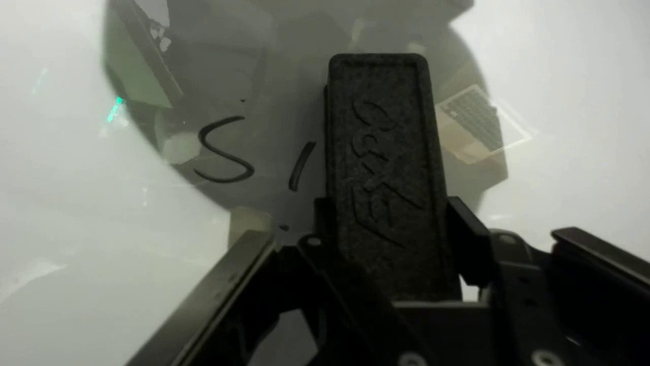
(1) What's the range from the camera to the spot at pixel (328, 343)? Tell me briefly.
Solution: Relative to the camera, the spot at pixel (328, 343) sits at a depth of 8 centimeters.
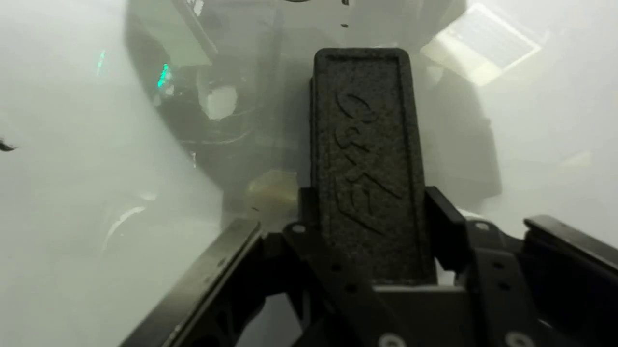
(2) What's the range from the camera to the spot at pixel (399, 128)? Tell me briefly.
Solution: Relative to the camera, the spot at pixel (399, 128) sits at a depth of 16 centimeters.
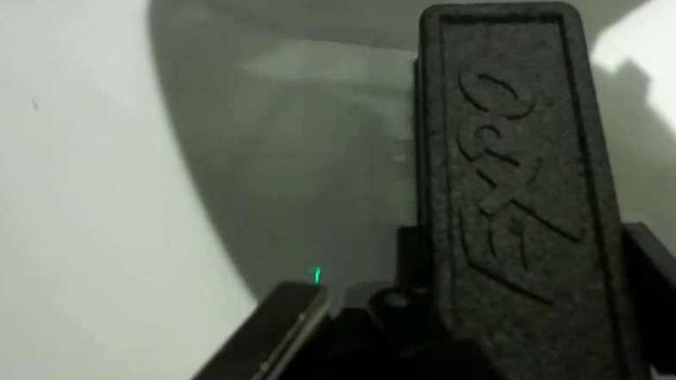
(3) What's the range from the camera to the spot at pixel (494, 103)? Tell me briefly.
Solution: Relative to the camera, the spot at pixel (494, 103) sits at a depth of 17 centimeters.
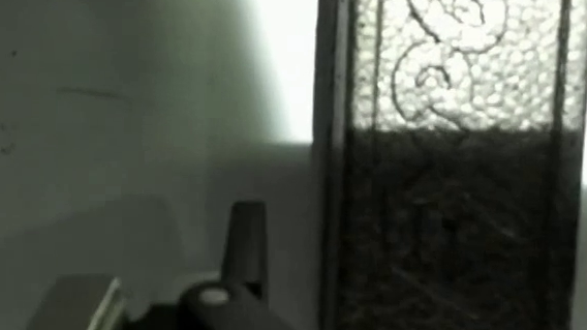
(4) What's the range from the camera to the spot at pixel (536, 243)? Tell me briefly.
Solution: Relative to the camera, the spot at pixel (536, 243) sits at a depth of 15 centimeters.
